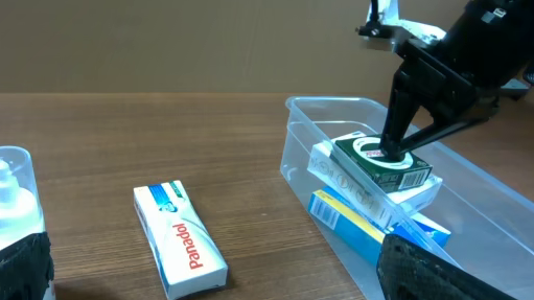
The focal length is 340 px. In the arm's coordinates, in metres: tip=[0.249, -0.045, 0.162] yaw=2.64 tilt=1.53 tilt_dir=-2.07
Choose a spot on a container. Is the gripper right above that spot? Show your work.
Container: pixel (498, 246)
Where the gripper would land: below the picture
Gap right in the picture: about 0.257 m
Gap up in the picture: about 0.147 m
Picture right, in the arm's axes = (cos(yaw), sin(yaw)) = (cos(2.64), sin(2.64)) = (-0.877, 0.481)
Picture up, in the arm's axes = (-sin(yaw), cos(yaw)) = (-0.481, -0.877)
Move = gap right * picture right + gap up * picture up = 0.257 * (-0.877, 0.481) + 0.147 * (-0.481, -0.877) = (-0.296, -0.005) m
New position = tip + move = (0.249, -0.045) + (-0.296, -0.005) = (-0.047, -0.050) m
Distance to move = sqrt((-0.296)^2 + (-0.005)^2) = 0.296 m
Lined up (within 0.02 m)? 0.296 >= 0.02, so no
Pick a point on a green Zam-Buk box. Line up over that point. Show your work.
Green Zam-Buk box: pixel (396, 176)
Where the gripper would land: below the picture
Gap right in the picture: about 0.170 m
Gap up in the picture: about 0.185 m
Picture right, in the arm's axes = (cos(yaw), sin(yaw)) = (cos(2.64), sin(2.64)) = (-0.877, 0.481)
Picture up, in the arm's axes = (-sin(yaw), cos(yaw)) = (-0.481, -0.877)
Move = gap right * picture right + gap up * picture up = 0.170 * (-0.877, 0.481) + 0.185 * (-0.481, -0.877) = (-0.238, -0.080) m
New position = tip + move = (0.249, -0.045) + (-0.238, -0.080) = (0.011, -0.125) m
Distance to move = sqrt((-0.238)^2 + (-0.080)^2) = 0.251 m
Lined up before the move (within 0.02 m)? 0.251 >= 0.02, so no
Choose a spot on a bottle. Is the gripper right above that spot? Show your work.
Bottle: pixel (1, 175)
Where the gripper would land: below the picture
Gap right in the picture: about -0.114 m
Gap up in the picture: about 0.080 m
Picture right, in the arm's axes = (cos(yaw), sin(yaw)) = (cos(2.64), sin(2.64)) = (-0.877, 0.481)
Picture up, in the arm's axes = (-sin(yaw), cos(yaw)) = (-0.481, -0.877)
Move = gap right * picture right + gap up * picture up = -0.114 * (-0.877, 0.481) + 0.080 * (-0.481, -0.877) = (0.061, -0.125) m
New position = tip + move = (0.249, -0.045) + (0.061, -0.125) = (0.310, -0.170) m
Distance to move = sqrt(0.061^2 + (-0.125)^2) = 0.139 m
Lined up (within 0.02 m)? 0.139 >= 0.02, so no
